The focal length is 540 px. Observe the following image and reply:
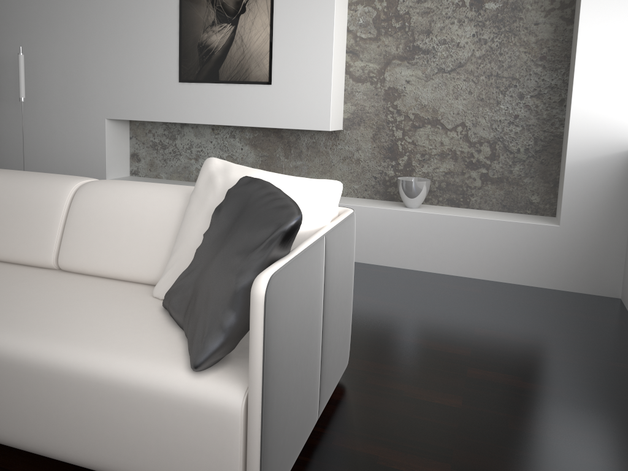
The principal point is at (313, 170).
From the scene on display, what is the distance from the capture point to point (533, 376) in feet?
7.07

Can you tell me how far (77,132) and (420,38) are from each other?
2.78 m

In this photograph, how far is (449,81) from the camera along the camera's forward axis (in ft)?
11.8

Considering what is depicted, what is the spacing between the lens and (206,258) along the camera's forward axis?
162cm

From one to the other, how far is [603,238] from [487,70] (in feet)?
4.05

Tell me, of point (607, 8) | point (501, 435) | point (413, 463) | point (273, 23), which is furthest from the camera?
point (273, 23)

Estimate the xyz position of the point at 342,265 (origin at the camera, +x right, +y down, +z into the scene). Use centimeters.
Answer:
(10, 32, 184)

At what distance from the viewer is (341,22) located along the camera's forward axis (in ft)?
12.0

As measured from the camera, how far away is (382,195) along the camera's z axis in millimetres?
3819

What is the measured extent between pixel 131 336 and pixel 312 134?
8.51ft

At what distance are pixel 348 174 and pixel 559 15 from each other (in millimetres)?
1696

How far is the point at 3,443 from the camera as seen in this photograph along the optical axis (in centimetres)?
151

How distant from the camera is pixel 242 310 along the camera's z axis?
4.40 feet

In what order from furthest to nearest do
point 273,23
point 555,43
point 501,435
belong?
point 273,23, point 555,43, point 501,435

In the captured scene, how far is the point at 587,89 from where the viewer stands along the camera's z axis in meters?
3.06

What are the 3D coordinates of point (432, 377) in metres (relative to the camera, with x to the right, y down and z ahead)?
(0.47, 0.81, 2.12)

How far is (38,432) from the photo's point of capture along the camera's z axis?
4.75ft

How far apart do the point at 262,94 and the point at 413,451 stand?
2.60 m

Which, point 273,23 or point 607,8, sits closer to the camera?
point 607,8

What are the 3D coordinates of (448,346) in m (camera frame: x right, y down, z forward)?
(0.60, 0.78, 2.40)

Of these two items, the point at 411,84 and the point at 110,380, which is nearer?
the point at 110,380

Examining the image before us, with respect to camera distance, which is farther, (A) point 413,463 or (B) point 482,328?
(B) point 482,328

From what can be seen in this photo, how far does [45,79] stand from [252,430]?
3994 mm
